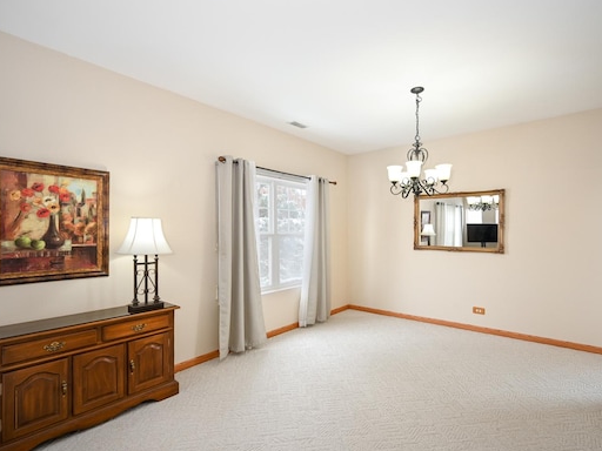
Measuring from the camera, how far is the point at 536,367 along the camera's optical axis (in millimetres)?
3256

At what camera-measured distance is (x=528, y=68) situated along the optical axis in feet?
8.93

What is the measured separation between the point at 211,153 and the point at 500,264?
3.83 m

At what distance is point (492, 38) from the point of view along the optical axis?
2311 mm

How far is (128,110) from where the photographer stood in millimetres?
3120

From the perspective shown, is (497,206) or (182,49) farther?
(497,206)

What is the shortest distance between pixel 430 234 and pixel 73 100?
4.41m

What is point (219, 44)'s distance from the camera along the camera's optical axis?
2514 millimetres

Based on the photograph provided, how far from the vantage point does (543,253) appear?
3922 mm

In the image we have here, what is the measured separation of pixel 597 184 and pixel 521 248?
1045mm

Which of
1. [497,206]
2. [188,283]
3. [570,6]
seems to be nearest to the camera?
[570,6]

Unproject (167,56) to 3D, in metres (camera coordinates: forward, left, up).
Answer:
(2.73, 1.04, 1.32)

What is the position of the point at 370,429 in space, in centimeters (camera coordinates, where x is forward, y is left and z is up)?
(235, -50, -144)

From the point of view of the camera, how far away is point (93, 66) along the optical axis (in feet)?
9.54

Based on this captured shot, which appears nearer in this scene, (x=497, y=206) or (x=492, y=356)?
(x=492, y=356)

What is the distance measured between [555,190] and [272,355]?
382 cm

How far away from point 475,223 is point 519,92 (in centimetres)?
182

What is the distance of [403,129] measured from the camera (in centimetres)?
443

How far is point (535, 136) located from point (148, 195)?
4428 millimetres

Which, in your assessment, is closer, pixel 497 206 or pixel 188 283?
pixel 188 283

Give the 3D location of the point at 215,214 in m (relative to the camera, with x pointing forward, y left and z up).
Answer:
(3.79, 0.93, 0.12)

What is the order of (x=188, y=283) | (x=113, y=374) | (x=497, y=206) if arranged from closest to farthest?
(x=113, y=374)
(x=188, y=283)
(x=497, y=206)

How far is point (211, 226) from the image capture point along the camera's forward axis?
147 inches
